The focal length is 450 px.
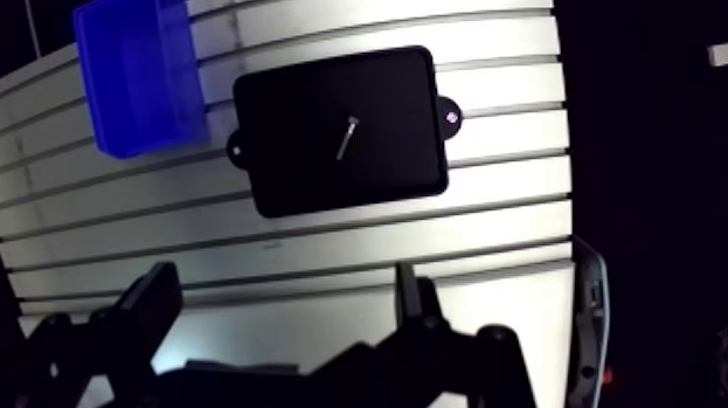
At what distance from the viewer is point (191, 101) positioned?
0.415 metres

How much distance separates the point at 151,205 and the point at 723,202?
6.230ft

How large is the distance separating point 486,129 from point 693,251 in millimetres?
1547

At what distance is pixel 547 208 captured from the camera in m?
0.461

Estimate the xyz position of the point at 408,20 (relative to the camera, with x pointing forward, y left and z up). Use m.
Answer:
(0.422, -0.044, 0.185)

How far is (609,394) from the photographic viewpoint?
1.600 meters

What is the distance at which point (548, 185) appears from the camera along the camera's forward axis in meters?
0.454

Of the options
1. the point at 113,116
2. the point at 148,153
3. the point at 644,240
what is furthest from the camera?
the point at 644,240

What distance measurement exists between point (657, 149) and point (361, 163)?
4.460 ft

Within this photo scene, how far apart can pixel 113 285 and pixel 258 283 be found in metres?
0.208

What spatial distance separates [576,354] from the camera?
0.503m

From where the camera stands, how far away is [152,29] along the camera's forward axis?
429 millimetres

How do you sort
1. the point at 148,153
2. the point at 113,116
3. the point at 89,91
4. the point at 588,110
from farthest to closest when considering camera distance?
the point at 588,110
the point at 148,153
the point at 113,116
the point at 89,91

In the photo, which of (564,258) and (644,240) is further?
(644,240)

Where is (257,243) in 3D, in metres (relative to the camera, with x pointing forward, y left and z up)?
(0.489, 0.118, -0.044)

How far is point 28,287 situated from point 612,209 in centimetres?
161.9

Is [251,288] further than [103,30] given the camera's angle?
Yes

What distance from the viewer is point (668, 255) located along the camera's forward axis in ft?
4.658

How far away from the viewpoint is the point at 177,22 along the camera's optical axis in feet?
1.291

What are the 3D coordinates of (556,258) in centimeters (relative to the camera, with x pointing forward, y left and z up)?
(47.6, -22.0, -6.1)

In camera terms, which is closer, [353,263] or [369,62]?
[369,62]

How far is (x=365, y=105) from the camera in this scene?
17.26 inches

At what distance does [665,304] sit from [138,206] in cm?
182.4
